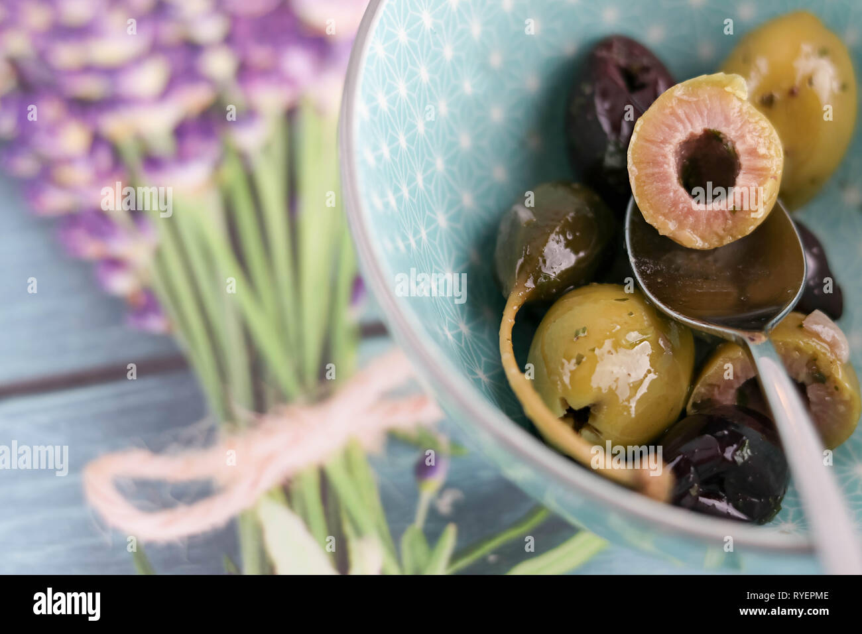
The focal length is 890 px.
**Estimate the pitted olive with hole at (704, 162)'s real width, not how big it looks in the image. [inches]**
~0.8 inches

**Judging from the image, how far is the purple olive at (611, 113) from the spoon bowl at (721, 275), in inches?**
~1.1 inches

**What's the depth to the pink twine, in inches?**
~5.6 inches

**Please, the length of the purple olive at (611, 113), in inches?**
~0.9 inches

